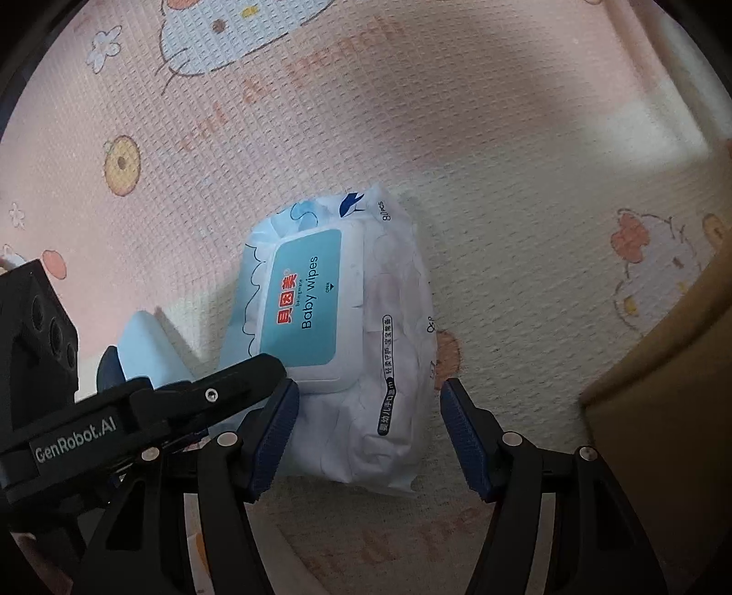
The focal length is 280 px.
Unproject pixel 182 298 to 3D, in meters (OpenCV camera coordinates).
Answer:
(-0.173, -0.008, 0.225)

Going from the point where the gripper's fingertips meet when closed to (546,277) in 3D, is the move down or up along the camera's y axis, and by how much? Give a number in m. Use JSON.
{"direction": "up", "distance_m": 0.054}

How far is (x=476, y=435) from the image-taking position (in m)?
0.076

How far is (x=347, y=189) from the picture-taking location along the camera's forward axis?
8.53 inches

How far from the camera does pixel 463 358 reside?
0.139m

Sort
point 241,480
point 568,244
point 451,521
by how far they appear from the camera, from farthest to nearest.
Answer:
1. point 568,244
2. point 451,521
3. point 241,480

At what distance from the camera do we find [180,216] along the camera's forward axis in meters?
0.211

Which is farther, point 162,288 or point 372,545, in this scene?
point 162,288

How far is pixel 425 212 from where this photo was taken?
0.622ft

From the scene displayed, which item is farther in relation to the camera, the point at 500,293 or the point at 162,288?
the point at 162,288

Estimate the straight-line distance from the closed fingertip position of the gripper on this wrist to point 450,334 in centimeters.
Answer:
5.3

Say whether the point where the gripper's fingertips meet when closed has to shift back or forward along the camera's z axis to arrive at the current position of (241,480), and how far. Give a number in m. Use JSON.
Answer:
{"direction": "back", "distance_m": 0.068}

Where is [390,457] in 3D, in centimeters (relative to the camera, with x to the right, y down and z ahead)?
(1.0, 6.1, 10.3)

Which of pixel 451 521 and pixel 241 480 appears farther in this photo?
pixel 451 521

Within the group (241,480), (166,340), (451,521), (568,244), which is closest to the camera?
(241,480)

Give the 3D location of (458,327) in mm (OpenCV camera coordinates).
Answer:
(50, 11, 147)

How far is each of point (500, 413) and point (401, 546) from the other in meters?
0.085

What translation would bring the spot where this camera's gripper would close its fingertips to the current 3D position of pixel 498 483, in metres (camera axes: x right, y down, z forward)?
(0.035, 0.012, -0.069)

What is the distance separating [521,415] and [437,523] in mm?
67

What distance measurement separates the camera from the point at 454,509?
0.104 m

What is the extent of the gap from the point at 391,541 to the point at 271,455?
86 mm

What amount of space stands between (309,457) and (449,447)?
6.7cm

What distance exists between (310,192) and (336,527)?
238mm

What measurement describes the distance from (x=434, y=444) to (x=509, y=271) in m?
0.106

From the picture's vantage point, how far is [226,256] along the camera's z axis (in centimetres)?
23.3

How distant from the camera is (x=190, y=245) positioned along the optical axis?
0.221 metres

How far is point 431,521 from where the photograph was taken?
0.343ft
